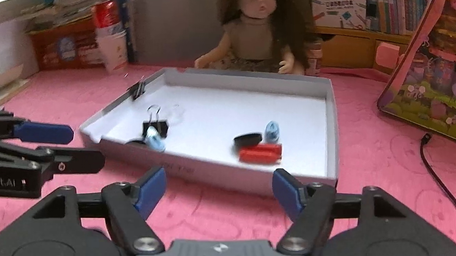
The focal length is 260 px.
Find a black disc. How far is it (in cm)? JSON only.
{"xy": [247, 140], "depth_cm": 28.7}
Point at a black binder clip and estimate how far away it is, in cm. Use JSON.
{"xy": [156, 126], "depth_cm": 32.1}
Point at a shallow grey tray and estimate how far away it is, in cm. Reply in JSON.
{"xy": [333, 111], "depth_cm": 29.7}
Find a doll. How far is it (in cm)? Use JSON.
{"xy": [255, 36], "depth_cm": 44.7}
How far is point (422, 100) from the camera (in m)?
0.281
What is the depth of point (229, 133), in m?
0.325
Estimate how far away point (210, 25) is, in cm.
54.4
